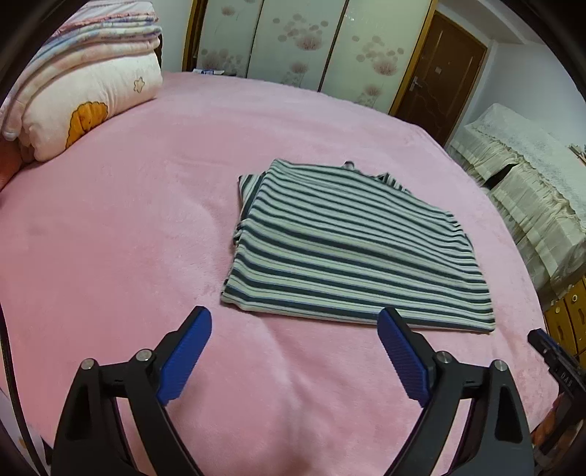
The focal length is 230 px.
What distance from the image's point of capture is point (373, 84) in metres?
1.588

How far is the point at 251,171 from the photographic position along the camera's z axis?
35.1cm

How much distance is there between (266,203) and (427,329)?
0.855 feet

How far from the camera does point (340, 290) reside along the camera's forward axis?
231 millimetres

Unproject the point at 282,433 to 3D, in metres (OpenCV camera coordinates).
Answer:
(-0.007, 0.142, 0.129)

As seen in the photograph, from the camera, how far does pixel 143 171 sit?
29.4cm

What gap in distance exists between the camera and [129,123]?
41.6 cm

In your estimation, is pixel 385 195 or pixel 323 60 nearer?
pixel 385 195

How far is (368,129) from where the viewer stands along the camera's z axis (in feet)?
2.646

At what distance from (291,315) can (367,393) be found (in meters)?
0.103

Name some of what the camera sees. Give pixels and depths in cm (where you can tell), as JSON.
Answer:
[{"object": "pillow", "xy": [81, 95]}, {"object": "striped dark-and-cream garment", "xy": [352, 249], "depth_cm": 27.7}, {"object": "pink blanket", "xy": [110, 238], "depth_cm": 19.8}]

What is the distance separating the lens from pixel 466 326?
23.8 centimetres

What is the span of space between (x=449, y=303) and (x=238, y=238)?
0.300 metres

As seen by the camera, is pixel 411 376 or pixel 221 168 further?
pixel 221 168

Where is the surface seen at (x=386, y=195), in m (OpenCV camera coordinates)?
(0.180, -0.100, 0.396)

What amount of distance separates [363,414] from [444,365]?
0.136 m

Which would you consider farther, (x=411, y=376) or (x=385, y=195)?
(x=385, y=195)

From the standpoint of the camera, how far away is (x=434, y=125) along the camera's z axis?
6.847 feet
